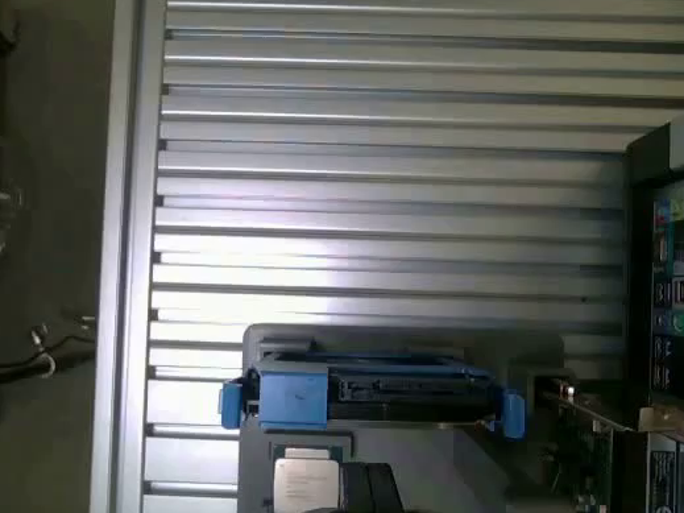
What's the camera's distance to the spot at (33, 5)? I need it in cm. 124 cm
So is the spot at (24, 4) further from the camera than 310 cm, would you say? no
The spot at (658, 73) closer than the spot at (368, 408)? no
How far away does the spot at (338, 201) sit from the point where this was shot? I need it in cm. 36 cm
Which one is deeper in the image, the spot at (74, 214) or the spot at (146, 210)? the spot at (74, 214)
